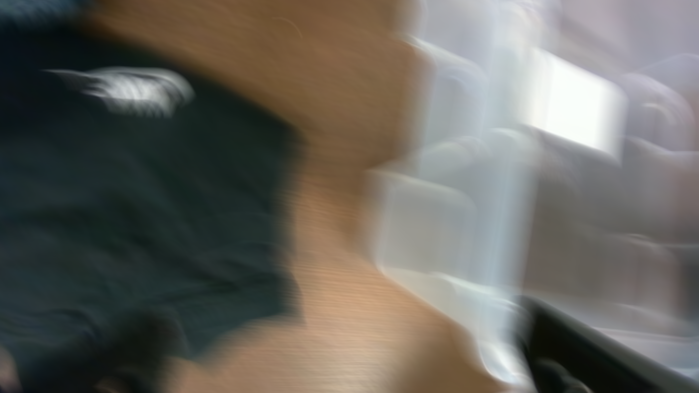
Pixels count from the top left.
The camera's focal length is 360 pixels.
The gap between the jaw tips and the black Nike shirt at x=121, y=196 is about 0.13 metres.
